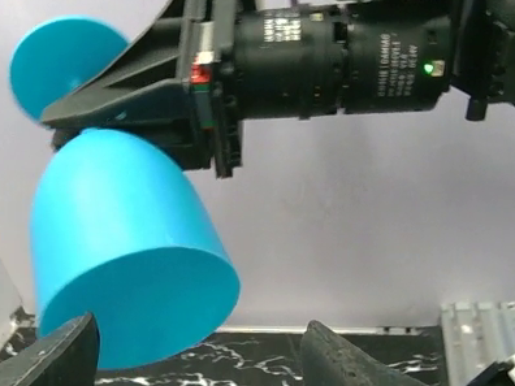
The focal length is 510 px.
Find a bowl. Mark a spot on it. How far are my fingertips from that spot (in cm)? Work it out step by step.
Where the fingertips would meet: at (196, 332), depth ~ 14.9 cm
Bowl: at (128, 251), depth ~ 17.3 cm
Forward = object depth - fingertip depth = 17.3 - 14.9 = 2.4 cm
Right of the fingertips ~ -2.3 cm
Down from the fingertips ~ -2.4 cm
Straight-line distance = sqrt(forward**2 + right**2 + down**2) = sqrt(2.4**2 + (-2.3)**2 + (-2.4)**2) = 4.1 cm
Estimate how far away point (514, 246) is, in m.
0.649
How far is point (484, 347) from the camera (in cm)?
65.3
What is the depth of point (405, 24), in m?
0.246
